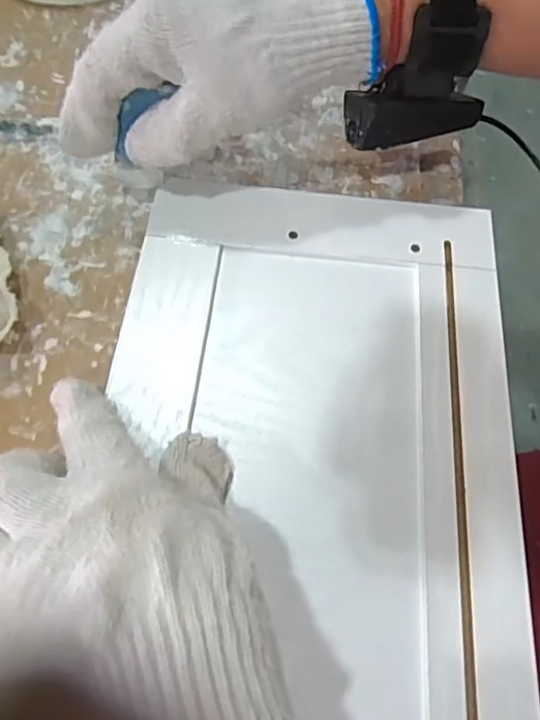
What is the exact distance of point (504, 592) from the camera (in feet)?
0.78

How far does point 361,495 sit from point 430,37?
0.646 ft

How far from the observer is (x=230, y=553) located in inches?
7.54

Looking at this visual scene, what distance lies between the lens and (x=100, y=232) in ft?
1.04

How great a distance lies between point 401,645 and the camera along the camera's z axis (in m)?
0.23

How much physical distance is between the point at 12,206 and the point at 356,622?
0.26 m

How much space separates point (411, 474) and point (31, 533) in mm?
145

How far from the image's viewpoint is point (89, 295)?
0.30 meters

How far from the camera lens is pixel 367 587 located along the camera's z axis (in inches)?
9.43

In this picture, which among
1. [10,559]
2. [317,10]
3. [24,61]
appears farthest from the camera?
[24,61]

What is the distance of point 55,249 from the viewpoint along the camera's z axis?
1.020 feet

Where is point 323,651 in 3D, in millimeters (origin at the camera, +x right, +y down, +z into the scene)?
(21, 106, 232)

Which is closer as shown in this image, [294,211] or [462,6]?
[462,6]

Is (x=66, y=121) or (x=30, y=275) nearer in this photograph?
(x=66, y=121)

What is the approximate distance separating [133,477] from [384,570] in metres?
0.10

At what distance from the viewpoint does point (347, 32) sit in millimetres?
233

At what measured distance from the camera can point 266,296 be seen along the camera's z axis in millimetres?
290

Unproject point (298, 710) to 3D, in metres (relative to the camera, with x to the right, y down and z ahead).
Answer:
(0.011, 0.122, 0.224)

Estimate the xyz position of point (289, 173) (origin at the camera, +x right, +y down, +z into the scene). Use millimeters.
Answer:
(12, -108, 332)

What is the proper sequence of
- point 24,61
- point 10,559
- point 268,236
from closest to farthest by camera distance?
1. point 10,559
2. point 268,236
3. point 24,61

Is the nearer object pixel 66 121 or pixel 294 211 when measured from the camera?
pixel 66 121

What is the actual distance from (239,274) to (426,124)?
12.5cm

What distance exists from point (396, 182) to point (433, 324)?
97 mm
